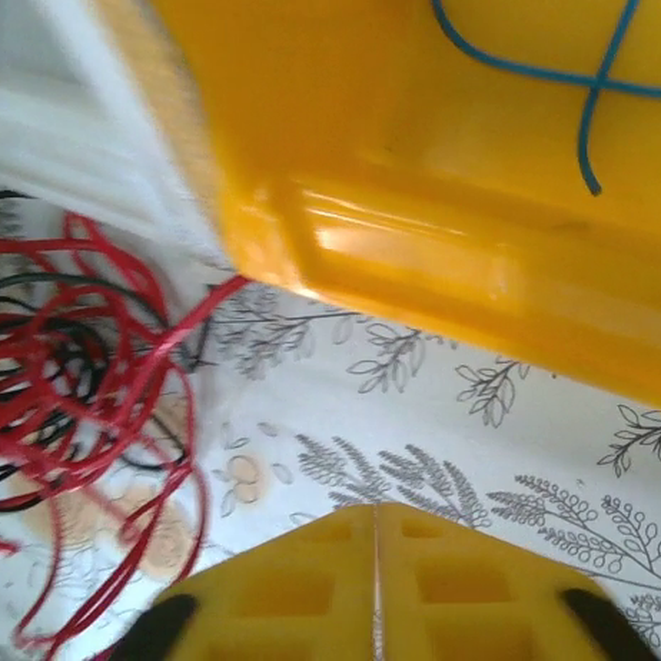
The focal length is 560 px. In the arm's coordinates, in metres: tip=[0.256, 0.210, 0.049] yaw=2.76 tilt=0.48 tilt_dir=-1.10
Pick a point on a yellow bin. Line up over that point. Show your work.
Yellow bin: pixel (478, 262)
Where the gripper would land: (435, 449)
Offset right in the image ≈ 0.018 m
Offset up in the image ≈ 0.045 m
Image right, in the arm's axes = (cos(yaw), sin(yaw)) = (cos(2.76), sin(2.76)) = (-0.928, 0.372)
Image up, in the arm's axes = (-sin(yaw), cos(yaw)) = (-0.372, -0.928)
Move = offset right × image right + offset up × image up = 0.018 × (-0.928, 0.372) + 0.045 × (-0.372, -0.928) = (-0.033, -0.035) m
Target = tip + move = (0.256, 0.210) + (-0.033, -0.035) = (0.223, 0.175) m
Distance to move = √((-0.033)² + (-0.035)²) = 0.048 m
Lined up to begin with (within 0.02 m)? 0.048 ≥ 0.02, so no
